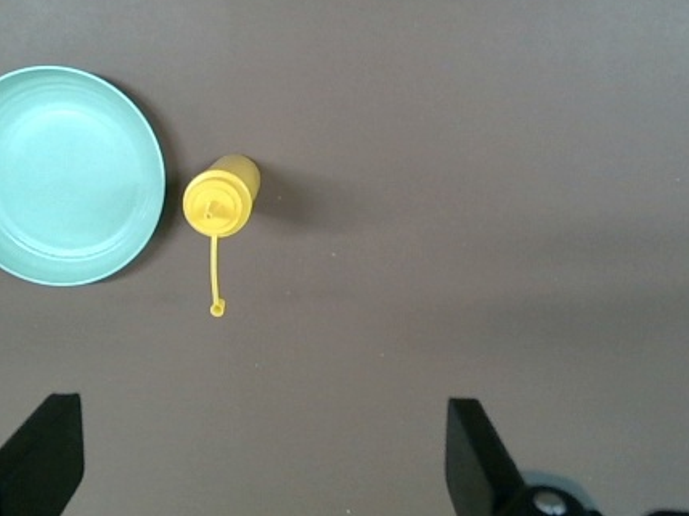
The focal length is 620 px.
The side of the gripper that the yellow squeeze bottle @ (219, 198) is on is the left.
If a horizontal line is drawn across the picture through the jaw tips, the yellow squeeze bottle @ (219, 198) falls above it.
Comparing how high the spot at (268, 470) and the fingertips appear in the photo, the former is lower.
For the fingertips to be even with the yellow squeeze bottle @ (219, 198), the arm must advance 26 cm.
